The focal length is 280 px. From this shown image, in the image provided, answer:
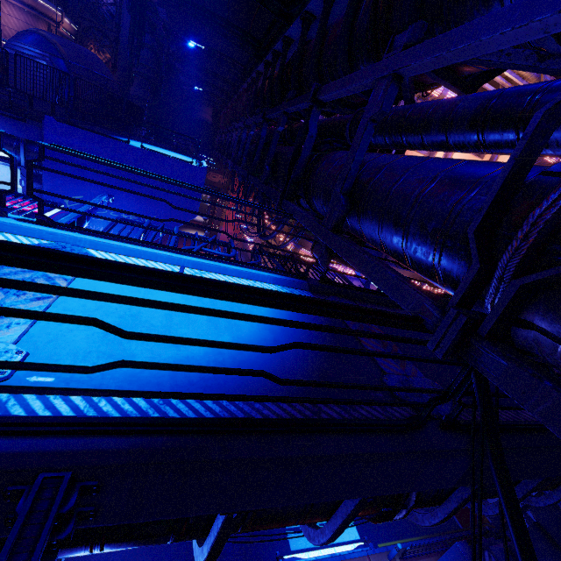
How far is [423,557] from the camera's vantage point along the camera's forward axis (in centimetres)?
1389

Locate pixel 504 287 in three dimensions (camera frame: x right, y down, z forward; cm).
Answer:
(150, 4, 187)

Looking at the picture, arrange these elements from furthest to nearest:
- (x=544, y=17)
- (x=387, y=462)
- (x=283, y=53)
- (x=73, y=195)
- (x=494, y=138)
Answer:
(x=73, y=195) → (x=283, y=53) → (x=494, y=138) → (x=387, y=462) → (x=544, y=17)

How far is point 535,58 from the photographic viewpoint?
2779 millimetres

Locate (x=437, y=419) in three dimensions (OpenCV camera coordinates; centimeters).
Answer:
(192, 170, 343)

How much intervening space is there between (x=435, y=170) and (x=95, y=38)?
159 ft

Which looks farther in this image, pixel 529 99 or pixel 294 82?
pixel 294 82

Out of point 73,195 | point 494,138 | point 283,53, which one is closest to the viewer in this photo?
point 494,138

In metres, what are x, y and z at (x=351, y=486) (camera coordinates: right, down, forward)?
(0.67, 1.95, 2.66)

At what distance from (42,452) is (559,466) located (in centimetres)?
593

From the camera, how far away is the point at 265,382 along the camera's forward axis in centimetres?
310

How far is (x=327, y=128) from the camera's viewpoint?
7.18m

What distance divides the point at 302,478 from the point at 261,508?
1.53ft

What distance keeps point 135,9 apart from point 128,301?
12.0 m

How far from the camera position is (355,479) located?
8.57ft

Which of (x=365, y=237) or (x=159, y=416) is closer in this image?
(x=159, y=416)

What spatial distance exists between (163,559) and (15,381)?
13642 mm

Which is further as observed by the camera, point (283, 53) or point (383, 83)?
point (283, 53)

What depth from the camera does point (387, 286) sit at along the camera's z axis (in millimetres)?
2707

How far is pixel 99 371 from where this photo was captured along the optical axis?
174 cm

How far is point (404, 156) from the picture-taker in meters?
3.71

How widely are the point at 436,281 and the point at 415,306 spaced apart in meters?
0.76

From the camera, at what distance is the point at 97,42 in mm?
34281
